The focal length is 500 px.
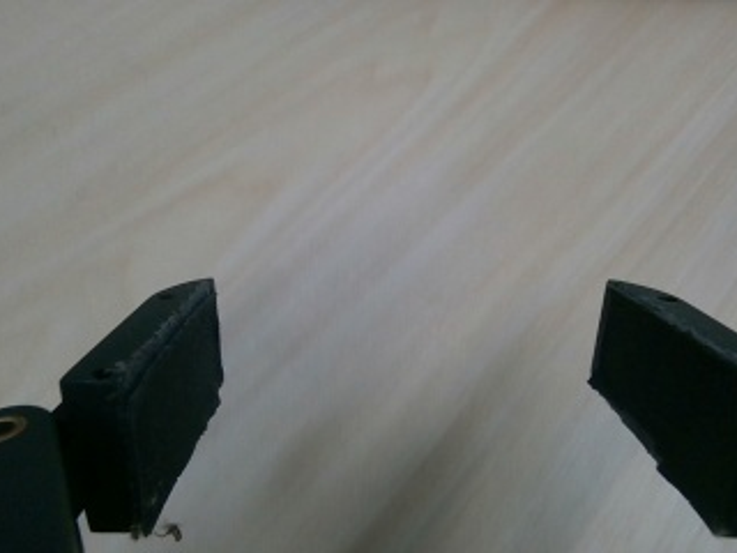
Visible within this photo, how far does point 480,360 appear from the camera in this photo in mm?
144

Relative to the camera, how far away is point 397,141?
183mm

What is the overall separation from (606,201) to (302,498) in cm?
13.5

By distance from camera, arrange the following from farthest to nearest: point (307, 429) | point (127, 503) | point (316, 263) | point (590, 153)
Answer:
1. point (590, 153)
2. point (316, 263)
3. point (307, 429)
4. point (127, 503)

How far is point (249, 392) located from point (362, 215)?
6.7 centimetres

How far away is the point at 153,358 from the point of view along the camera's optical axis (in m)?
0.071

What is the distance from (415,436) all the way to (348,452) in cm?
1.8

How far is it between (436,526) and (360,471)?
0.91 inches

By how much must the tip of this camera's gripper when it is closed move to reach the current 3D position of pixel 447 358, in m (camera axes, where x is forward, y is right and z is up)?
(0.031, 0.014, -0.016)

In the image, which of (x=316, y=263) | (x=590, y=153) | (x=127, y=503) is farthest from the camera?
(x=590, y=153)

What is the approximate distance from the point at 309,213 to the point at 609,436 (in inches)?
4.38

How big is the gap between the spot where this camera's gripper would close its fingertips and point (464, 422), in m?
0.043

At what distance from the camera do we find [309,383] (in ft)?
0.463

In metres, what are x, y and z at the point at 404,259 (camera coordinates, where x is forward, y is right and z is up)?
(0.160, 0.011, 0.005)

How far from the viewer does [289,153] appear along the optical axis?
180 mm

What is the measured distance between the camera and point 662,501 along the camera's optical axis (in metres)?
0.127

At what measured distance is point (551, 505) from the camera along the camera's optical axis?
0.415ft

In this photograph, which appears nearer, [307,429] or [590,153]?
[307,429]

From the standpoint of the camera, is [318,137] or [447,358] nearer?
[447,358]

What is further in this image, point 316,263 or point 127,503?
point 316,263

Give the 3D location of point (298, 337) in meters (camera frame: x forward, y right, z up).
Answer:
(0.147, -0.021, -0.018)

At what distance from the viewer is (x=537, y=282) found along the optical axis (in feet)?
0.511

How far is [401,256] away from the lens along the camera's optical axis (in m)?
0.160

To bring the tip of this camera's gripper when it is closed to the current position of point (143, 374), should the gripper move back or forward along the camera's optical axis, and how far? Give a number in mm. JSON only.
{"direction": "back", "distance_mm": 45}

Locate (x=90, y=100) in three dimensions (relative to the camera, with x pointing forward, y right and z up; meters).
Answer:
(0.193, -0.108, 0.069)

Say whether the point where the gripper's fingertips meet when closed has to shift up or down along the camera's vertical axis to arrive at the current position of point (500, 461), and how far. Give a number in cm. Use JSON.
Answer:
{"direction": "down", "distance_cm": 4.1}

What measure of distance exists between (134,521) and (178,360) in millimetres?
23
